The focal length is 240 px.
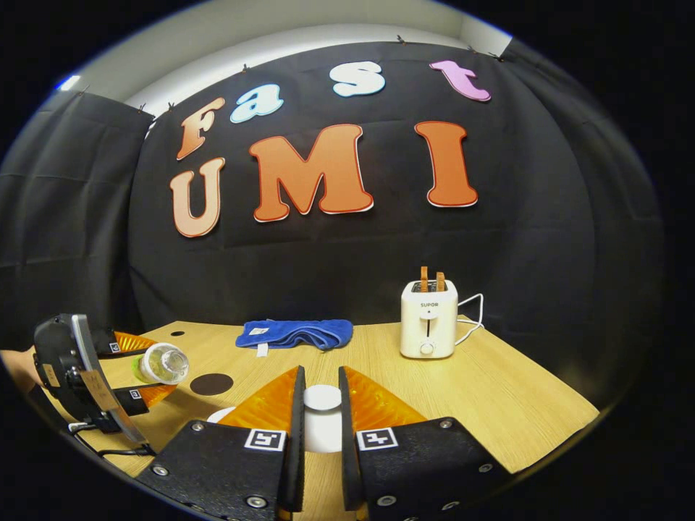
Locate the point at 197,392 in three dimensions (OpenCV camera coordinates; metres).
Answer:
(-0.292, 0.304, 0.314)

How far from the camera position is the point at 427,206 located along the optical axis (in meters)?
0.57

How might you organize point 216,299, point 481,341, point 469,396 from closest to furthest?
point 469,396
point 481,341
point 216,299

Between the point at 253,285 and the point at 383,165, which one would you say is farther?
the point at 253,285

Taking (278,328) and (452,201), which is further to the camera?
(278,328)

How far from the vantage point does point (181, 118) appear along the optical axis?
707 mm

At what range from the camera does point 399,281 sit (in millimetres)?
618

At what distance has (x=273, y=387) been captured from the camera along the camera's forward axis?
111mm

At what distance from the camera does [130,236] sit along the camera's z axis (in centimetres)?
74.5

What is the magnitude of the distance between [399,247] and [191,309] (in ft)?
2.60

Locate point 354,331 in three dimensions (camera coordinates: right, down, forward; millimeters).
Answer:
(24, 232, 642)

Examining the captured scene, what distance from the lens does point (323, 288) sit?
65.2 cm

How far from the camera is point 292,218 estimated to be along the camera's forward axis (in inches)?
24.93

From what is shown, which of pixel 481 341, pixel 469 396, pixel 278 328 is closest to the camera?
pixel 469 396

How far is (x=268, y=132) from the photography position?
627 millimetres

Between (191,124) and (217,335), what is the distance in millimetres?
1050

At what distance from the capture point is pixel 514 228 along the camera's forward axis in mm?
517

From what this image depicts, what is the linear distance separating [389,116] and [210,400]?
35.96 inches

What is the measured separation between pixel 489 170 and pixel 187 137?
1.16 metres

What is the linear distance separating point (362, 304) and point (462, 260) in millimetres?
316

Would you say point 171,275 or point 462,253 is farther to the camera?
point 171,275

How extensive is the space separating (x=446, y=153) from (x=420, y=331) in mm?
516

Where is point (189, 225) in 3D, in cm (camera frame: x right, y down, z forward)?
(-57.7, -15.4, 69.4)
